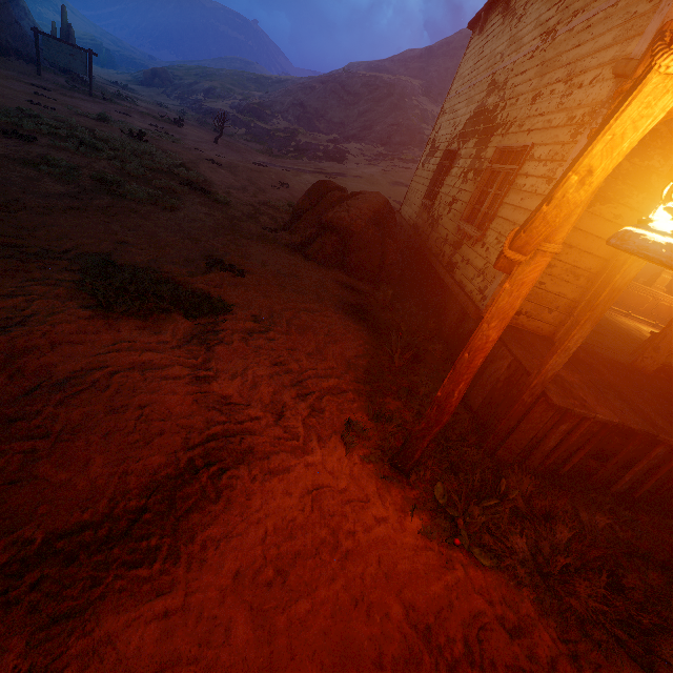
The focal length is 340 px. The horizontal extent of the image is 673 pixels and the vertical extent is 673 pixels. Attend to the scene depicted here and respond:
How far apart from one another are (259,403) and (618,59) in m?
5.54

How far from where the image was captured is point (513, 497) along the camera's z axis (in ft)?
9.64

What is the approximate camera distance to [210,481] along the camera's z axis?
2488 millimetres

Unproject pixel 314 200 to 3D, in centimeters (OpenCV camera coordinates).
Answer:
(-55, -350, 865)

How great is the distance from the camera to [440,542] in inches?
105

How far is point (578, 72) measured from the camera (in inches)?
178

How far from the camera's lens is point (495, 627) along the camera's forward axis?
230cm

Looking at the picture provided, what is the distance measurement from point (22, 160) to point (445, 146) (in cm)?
1033

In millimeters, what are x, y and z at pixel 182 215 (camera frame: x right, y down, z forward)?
(-3378, -2663, 7379)

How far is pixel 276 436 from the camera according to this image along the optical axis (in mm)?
3035

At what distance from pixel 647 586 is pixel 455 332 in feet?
12.2

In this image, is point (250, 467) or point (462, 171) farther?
point (462, 171)

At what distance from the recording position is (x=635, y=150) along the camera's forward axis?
12.9ft

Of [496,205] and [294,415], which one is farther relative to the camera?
[496,205]

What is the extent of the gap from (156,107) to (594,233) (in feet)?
118

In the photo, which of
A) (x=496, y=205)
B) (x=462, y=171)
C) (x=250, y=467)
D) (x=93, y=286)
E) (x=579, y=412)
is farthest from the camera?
(x=462, y=171)

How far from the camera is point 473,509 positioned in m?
2.77

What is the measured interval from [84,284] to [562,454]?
5.75m

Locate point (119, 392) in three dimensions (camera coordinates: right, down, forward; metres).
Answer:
(-1.86, 0.48, 2.88)

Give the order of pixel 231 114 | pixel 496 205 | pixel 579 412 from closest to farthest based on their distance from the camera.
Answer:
pixel 579 412
pixel 496 205
pixel 231 114

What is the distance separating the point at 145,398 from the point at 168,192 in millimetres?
7490

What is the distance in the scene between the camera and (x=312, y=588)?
6.97 ft

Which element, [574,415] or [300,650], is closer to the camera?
[300,650]
